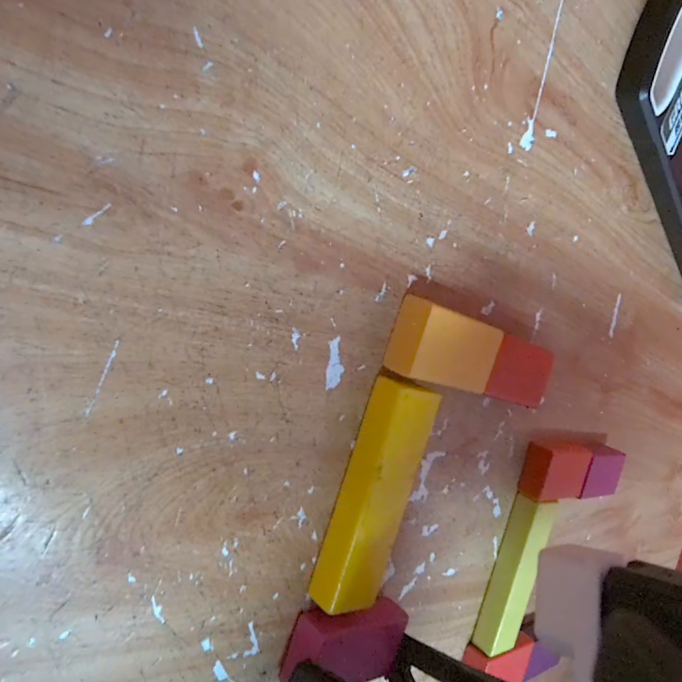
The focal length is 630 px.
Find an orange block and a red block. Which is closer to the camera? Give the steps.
Orange block: at (442, 347), depth ≈ 25.7 cm
Red block: at (522, 375), depth ≈ 30.7 cm
Comparison: 25.7 < 30.7
Closer: orange block
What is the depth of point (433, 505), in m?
0.31
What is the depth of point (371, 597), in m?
0.27
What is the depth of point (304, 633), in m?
0.26
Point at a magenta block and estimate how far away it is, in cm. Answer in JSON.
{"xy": [343, 643], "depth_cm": 26.1}
